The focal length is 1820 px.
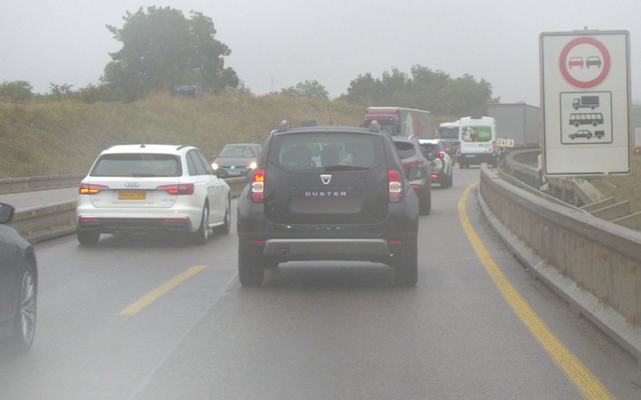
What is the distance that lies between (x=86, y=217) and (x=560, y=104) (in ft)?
21.9

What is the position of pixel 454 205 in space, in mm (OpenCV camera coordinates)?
(1862, 77, 25358)

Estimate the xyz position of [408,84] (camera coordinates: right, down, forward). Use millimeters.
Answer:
(1226, -1601, 25407)

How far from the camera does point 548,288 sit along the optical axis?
25.2m

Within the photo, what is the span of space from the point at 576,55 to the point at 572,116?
838 mm

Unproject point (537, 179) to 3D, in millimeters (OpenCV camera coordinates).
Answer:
(3012, -279, 25272)

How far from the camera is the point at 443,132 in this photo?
25.4 meters

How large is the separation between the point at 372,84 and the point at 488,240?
270cm

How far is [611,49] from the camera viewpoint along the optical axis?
25.1 m

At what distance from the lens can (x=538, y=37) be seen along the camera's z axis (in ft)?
82.7

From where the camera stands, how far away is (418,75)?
83.1ft

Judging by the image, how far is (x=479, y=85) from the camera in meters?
25.3

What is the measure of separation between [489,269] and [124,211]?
16.7ft

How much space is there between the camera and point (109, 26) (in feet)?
80.0

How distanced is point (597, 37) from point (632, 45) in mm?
487

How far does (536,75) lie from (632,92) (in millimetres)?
1346

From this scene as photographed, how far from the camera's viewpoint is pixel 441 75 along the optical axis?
83.1 feet

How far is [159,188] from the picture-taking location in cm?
2454
